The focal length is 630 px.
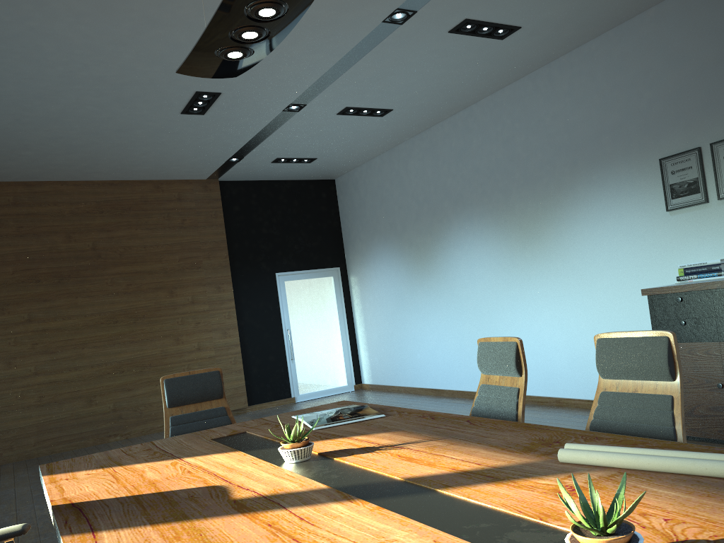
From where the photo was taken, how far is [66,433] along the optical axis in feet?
28.0

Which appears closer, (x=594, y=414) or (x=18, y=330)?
(x=594, y=414)

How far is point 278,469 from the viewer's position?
2413mm

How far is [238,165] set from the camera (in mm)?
9210

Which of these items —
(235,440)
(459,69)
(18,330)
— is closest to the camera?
(235,440)

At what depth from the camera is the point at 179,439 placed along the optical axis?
11.2 feet

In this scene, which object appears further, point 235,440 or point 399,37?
point 399,37

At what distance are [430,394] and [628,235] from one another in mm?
4023

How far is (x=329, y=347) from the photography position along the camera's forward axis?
1073cm

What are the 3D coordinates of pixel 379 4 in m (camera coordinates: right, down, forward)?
(0.14, -2.31, 4.89)

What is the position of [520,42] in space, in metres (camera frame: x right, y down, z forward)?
(1.53, -2.48, 6.02)

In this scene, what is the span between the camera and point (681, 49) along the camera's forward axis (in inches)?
214

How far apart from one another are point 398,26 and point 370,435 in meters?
3.86

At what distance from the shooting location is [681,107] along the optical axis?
548 centimetres

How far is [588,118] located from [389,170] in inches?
145

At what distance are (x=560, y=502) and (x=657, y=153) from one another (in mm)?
4991

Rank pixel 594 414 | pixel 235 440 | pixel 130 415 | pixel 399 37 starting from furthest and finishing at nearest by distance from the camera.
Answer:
pixel 130 415 > pixel 399 37 > pixel 235 440 > pixel 594 414

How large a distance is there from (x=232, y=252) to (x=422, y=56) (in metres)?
5.02

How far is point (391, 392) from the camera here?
394 inches

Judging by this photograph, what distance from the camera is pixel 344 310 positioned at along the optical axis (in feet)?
35.7

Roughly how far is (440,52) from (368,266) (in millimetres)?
4774

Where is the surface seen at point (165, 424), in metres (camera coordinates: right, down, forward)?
(-1.22, 0.77, 3.90)

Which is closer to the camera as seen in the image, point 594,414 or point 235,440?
point 594,414
